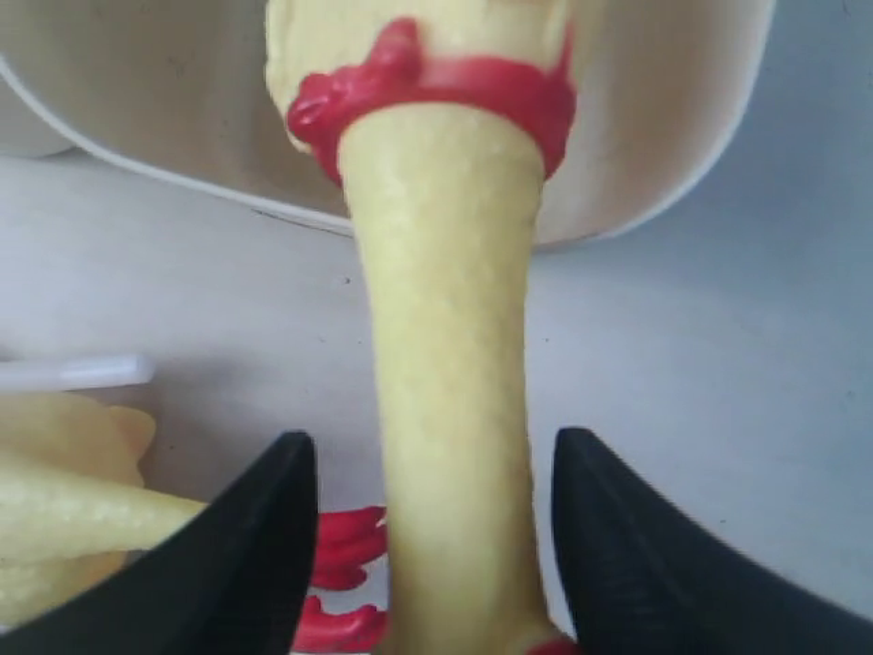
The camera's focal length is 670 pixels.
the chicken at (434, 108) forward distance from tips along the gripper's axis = 2.7 cm
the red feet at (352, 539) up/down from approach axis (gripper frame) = down by 5.9 cm
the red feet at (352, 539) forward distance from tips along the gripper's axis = 5.4 cm
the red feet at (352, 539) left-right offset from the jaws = left by 2.2 cm
